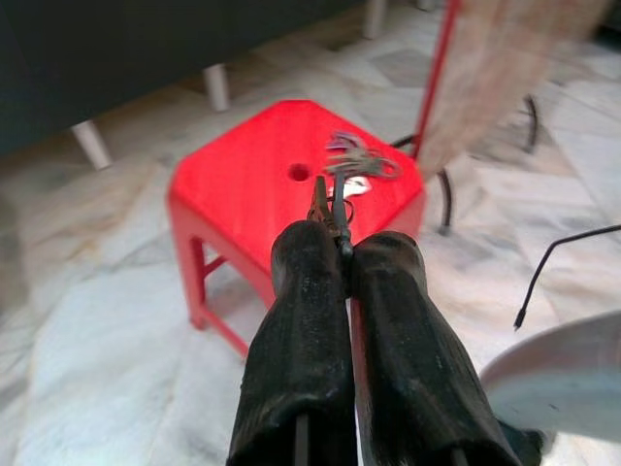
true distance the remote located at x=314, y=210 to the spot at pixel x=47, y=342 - can't see any remote
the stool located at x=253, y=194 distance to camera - 49.1 centimetres
